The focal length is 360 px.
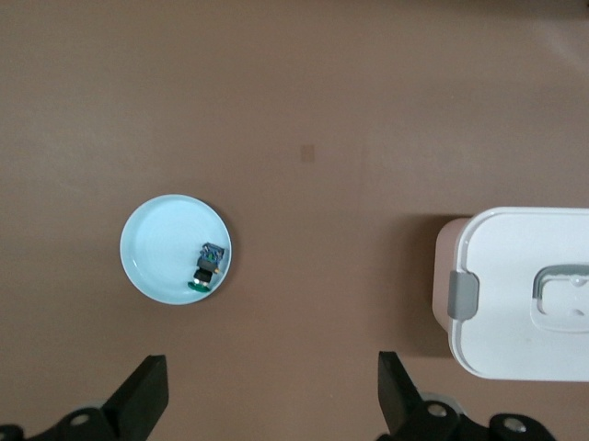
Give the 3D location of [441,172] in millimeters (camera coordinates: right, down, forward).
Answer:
(246, -90, 609)

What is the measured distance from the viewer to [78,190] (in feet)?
1.967

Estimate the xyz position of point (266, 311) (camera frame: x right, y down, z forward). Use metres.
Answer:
(-0.054, 0.153, 0.623)

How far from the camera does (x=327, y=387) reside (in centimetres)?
63.7

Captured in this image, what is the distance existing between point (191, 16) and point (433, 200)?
507mm

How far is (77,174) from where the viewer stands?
1.960 feet

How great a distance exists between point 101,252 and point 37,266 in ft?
0.378

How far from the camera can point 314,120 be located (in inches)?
23.53

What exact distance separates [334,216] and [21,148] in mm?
538

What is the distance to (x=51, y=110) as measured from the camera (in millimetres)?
588

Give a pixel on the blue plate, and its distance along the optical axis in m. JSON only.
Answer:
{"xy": [152, 266], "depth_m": 0.611}

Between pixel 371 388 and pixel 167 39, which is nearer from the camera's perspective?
pixel 167 39

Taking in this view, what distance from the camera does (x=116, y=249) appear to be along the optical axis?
23.99 inches

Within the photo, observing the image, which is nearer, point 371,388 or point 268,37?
point 268,37

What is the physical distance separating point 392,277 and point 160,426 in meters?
0.495

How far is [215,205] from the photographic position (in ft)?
1.989

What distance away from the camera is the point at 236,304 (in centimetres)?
62.1
